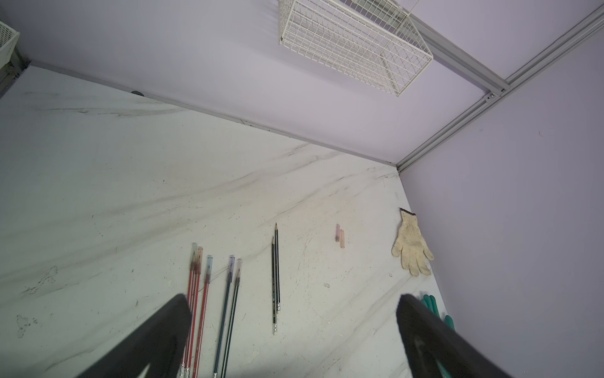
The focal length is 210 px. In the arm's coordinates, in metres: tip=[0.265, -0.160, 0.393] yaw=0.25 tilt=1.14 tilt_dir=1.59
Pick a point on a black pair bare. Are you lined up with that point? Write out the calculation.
Black pair bare: pixel (276, 271)
Spot straight below the gripper: (203, 336)
Offset right in the picture ≈ 0.128 m
Offset up in the picture ≈ 0.116 m
Picture right, in the arm's axes = (cos(yaw), sin(yaw)) = (cos(0.25), sin(0.25)) = (0.969, 0.247)
Picture up, in the arm's axes = (-sin(yaw), cos(yaw)) = (-0.247, 0.969)
Move = offset right × picture right + offset up × picture up = 0.128 × (0.969, 0.247) + 0.116 × (-0.247, 0.969) = (0.095, 0.144) m
Target = tip + move = (0.265, -0.160) + (0.095, 0.144) = (0.360, -0.016) m
Distance to move = √(0.095² + 0.144²) = 0.173 m
Lined up (within 0.02 m)? 0.173 ≥ 0.02, so no
